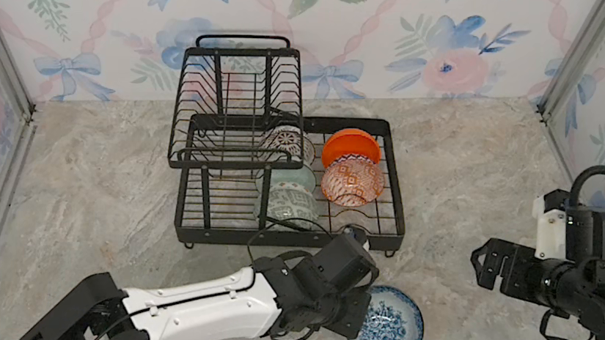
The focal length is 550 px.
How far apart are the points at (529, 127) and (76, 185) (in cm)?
97.3
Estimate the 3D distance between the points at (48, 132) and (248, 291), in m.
0.78
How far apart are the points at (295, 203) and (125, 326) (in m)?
0.57
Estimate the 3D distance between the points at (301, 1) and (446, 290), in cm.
60.1
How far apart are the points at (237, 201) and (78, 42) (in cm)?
47.0
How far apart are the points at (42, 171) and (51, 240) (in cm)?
17.4
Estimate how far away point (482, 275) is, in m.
0.71
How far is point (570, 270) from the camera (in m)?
0.63
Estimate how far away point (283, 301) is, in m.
0.59
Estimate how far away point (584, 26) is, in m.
1.09
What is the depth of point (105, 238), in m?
1.02
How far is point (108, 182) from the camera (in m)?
1.10
